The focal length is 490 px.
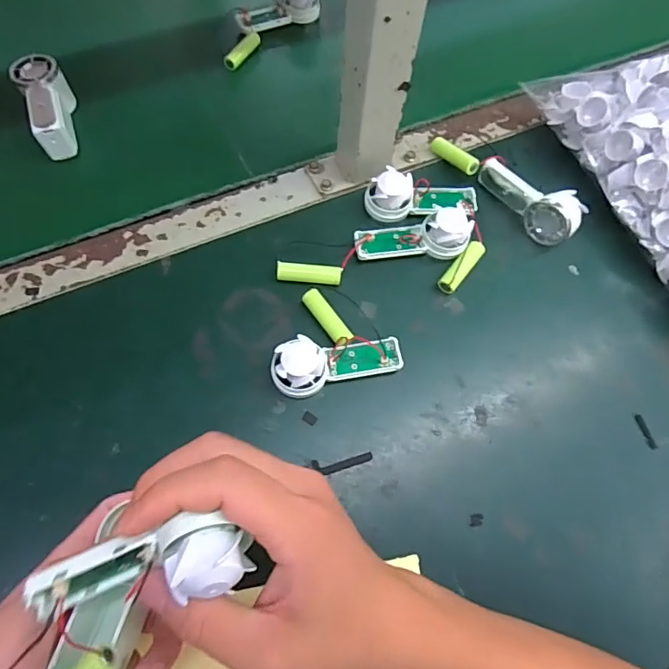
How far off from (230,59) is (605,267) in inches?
16.18

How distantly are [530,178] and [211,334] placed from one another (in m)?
0.309

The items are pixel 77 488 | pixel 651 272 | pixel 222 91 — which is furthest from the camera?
pixel 222 91

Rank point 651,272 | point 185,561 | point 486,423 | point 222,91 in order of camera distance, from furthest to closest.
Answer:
point 222,91
point 651,272
point 486,423
point 185,561

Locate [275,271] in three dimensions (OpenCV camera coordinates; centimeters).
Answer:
(-4.7, -5.0, 38.2)

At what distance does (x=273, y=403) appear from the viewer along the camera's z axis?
1.158ft

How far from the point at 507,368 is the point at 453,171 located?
188 mm

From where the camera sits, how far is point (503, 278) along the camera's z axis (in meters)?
0.408

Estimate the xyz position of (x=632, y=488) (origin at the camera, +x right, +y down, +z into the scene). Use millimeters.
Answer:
(209, 107, 354)

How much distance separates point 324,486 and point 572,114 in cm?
39.2

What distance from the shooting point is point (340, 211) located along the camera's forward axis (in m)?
0.418

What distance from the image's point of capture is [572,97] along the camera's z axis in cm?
42.1

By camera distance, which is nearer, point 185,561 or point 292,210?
point 185,561

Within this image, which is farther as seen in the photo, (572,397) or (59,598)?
(572,397)

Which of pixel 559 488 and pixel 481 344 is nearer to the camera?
pixel 559 488

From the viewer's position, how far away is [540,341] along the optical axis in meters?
0.386

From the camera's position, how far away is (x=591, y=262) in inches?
16.47

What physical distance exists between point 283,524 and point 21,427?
23.3cm

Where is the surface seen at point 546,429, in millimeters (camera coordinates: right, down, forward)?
(152, 68, 359)

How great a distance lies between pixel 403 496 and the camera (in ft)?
1.113

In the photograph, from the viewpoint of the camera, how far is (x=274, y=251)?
39.4 cm

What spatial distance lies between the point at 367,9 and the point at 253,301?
21.3 centimetres

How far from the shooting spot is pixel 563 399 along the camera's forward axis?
0.368m
